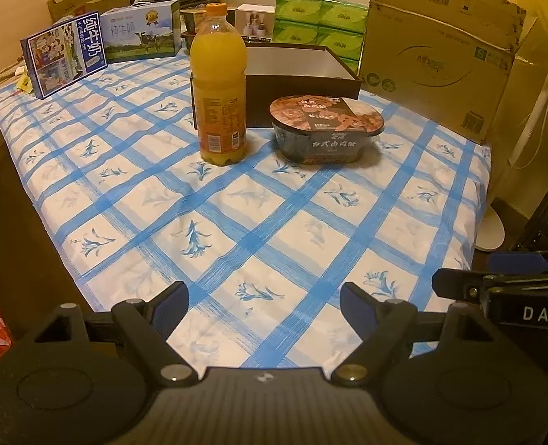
Can you tell me whether the spot at (289, 145) or the spot at (395, 17) is closer to the camera?
spot at (289, 145)
Can you tell me whether the spot at (425, 5) or the spot at (223, 333) is closer to the camera?
spot at (223, 333)
Can you tell me whether the spot at (173, 204) or the spot at (419, 55) is closer to the camera?
spot at (173, 204)
What's the depth to the spot at (186, 211) (cm)? Leave out the unit.
43.5
What distance is there between the spot at (223, 333) and the spot at (186, 211) (cm)? Leave out the unit.
19.7
